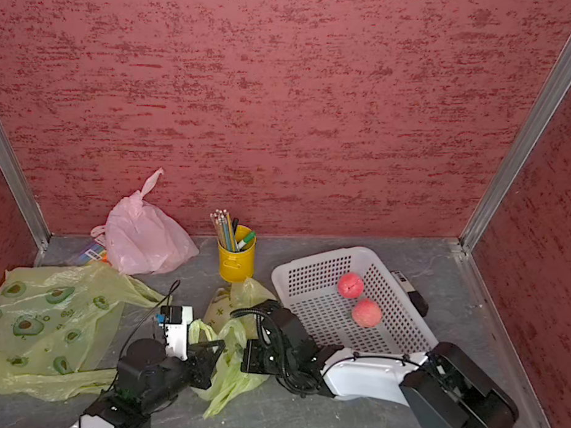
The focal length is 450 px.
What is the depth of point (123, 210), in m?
1.089
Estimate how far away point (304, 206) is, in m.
1.184
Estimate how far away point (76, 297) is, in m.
1.065
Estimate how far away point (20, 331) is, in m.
0.996
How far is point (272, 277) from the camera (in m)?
1.016
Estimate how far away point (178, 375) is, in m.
0.725
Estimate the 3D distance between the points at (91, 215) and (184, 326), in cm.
61.4
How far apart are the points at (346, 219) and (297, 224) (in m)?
0.132
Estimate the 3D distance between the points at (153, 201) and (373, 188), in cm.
56.8
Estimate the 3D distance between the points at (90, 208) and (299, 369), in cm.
75.0
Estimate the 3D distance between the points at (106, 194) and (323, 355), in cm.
72.2
